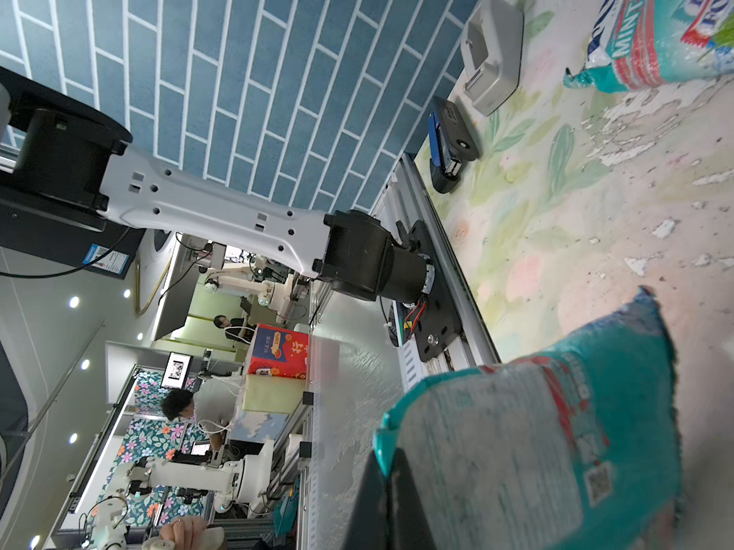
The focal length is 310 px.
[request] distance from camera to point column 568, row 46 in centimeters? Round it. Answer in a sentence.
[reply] Measured from the camera, point column 568, row 46 is 30 cm away.
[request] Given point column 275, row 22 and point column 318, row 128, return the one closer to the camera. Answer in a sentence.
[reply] The nearer to the camera, of point column 275, row 22 and point column 318, row 128, is point column 275, row 22.
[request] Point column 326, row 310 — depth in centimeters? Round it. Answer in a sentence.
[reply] The photo places point column 326, row 310 at a depth of 83 cm.
